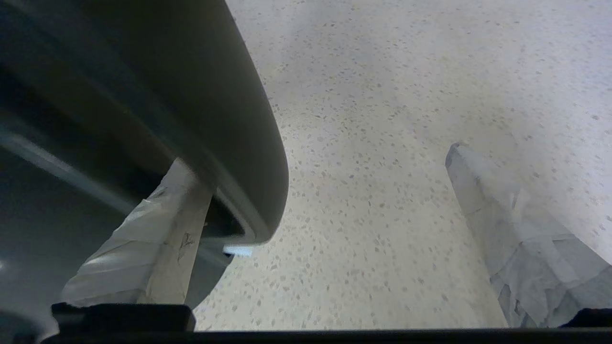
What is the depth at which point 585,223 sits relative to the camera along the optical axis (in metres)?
0.19

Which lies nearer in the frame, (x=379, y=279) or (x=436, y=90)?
(x=379, y=279)

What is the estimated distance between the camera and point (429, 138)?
0.736ft

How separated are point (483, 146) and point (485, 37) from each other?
115mm

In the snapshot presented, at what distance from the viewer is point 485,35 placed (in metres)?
0.27

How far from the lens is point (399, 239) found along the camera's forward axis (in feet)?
0.63

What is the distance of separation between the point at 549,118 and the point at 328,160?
0.16m

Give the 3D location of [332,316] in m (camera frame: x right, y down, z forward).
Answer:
(0.014, 0.082, 0.176)

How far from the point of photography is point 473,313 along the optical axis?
169 millimetres

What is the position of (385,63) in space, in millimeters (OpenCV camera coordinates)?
(66, -94, 264)

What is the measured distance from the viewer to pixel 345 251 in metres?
0.19

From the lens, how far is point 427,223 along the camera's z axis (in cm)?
19.5

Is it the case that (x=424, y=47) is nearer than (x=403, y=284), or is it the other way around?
(x=403, y=284)

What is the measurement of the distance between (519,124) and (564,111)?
0.04m

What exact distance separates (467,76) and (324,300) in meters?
0.21

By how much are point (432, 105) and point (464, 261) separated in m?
0.12

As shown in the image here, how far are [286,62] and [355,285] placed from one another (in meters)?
0.20

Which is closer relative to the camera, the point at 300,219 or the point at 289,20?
the point at 300,219

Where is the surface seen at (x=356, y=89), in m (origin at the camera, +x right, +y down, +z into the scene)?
(0.040, -0.069, 0.254)

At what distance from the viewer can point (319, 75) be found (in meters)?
0.27

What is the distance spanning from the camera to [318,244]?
0.20m
